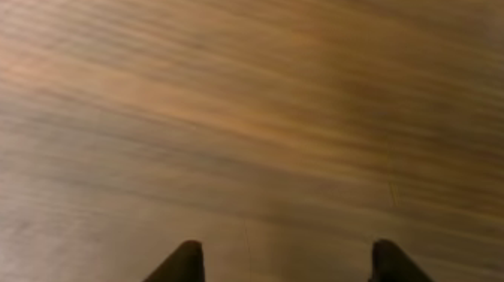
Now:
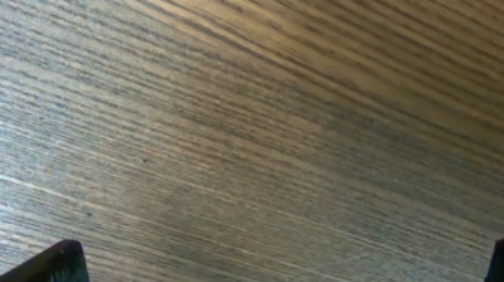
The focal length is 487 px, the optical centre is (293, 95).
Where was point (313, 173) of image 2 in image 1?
[171, 216]
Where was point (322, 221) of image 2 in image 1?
hidden
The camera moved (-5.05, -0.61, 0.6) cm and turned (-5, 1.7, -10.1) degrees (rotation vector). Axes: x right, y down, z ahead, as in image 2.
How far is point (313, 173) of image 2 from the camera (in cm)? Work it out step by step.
Match in image 1: (171, 216)
Lens distortion: small
Without the rotation = (171, 216) rotated by (5, -1.7, 10.1) degrees = (142, 149)
Disparity in x = 142 - 313 = -171 px
Pixels from centre = 142 - 293 = -151 px
Depth = (focal length × move right - pixels from centre × move ahead) / disparity = (487 × (-5.05) - (-151) × 0.6) / (-171) = (-2459.35 - (-90.6)) / (-171) = -2368.75 / (-171) = 13.9 cm
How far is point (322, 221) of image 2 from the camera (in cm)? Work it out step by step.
Match in image 1: hidden, so can't triangulate
Depth by eye ≈ 14.2 cm
